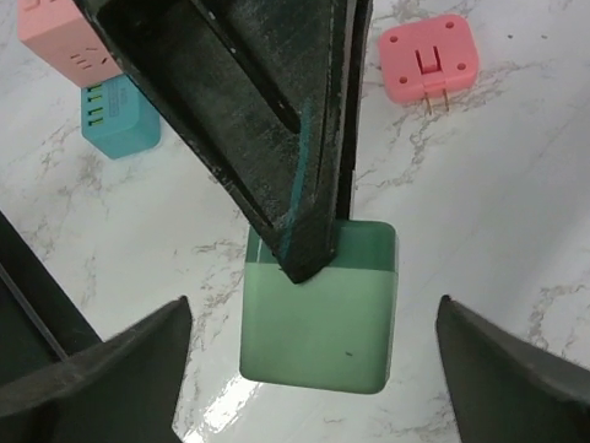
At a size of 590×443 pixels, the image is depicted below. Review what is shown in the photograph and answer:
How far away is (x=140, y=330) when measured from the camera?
0.117m

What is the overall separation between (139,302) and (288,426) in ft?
0.454

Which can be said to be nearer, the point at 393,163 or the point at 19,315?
the point at 393,163

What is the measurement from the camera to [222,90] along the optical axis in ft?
0.393

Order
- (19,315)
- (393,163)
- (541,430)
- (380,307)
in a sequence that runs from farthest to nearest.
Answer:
(19,315) > (393,163) > (380,307) > (541,430)

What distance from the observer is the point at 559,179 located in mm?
298

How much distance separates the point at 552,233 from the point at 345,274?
222 mm

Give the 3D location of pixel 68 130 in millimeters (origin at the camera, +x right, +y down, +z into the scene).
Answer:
(-191, -76, 418)

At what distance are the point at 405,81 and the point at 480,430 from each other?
27.4 cm

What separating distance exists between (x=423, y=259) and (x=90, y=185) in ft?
0.873

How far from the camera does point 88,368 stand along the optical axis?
0.306 feet

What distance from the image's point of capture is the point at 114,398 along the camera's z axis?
96 millimetres

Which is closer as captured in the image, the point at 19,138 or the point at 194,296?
the point at 194,296

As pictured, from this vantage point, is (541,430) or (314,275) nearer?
(541,430)

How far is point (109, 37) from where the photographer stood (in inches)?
4.46

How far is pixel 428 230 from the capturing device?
0.308 m

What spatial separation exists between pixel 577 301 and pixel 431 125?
5.81 inches

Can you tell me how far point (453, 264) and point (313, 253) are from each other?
7.94 inches

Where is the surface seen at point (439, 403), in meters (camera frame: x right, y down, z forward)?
(0.085, 0.106, 0.272)

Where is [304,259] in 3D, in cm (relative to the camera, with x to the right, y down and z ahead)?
(0.3, 1.0, 12.1)

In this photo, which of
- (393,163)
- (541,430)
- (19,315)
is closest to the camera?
(541,430)

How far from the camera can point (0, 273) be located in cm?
38.7

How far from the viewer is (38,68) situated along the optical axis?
1.483 ft
